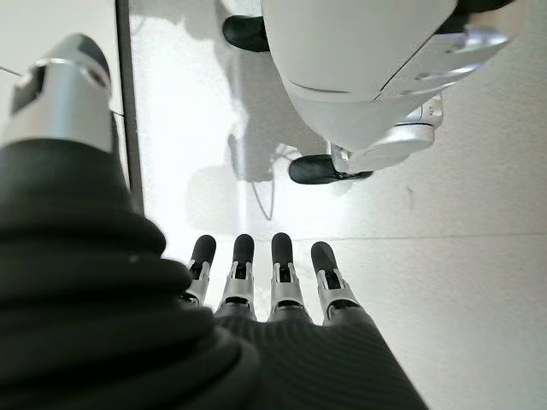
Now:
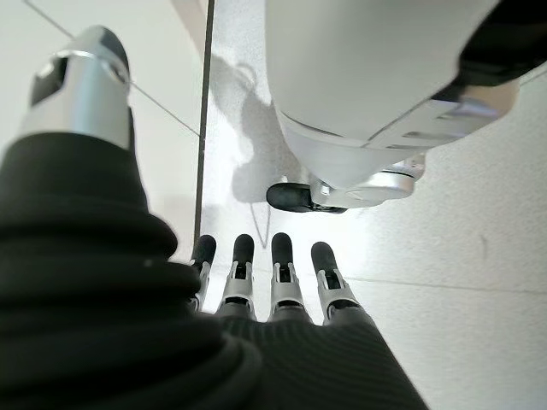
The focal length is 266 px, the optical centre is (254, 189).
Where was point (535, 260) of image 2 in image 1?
[459, 206]
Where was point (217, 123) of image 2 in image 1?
[145, 100]
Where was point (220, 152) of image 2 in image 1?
[152, 130]
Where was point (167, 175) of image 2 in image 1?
hidden
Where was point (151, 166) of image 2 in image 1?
hidden
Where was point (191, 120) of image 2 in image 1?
hidden
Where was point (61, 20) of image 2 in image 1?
out of view
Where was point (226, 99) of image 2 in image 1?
[151, 73]
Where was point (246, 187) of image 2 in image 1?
[183, 164]
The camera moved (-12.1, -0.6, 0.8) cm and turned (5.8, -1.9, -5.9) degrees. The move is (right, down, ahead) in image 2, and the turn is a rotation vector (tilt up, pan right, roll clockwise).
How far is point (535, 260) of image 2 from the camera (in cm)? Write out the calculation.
Same point in image 1: (459, 206)
Lens distortion: too large to triangulate
Estimated depth: about 56.3 cm
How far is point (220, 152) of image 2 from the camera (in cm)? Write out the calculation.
Same point in image 1: (152, 130)
Lens distortion: small
With the camera's turn undone = (152, 130) rotated by (-5.8, 1.9, 5.9) degrees = (169, 149)
Shift in x = 169 - 220 = -51 px
Pixels from centre = 169 - 254 = -85 px
Depth = (focal length * move right - pixels from centre * move ahead) / shift = (266 * (-12.1) - (-85) * 0.8) / (-51) = (-3218.6 - (-68)) / (-51) = -3150.6 / (-51) = 61.8 cm
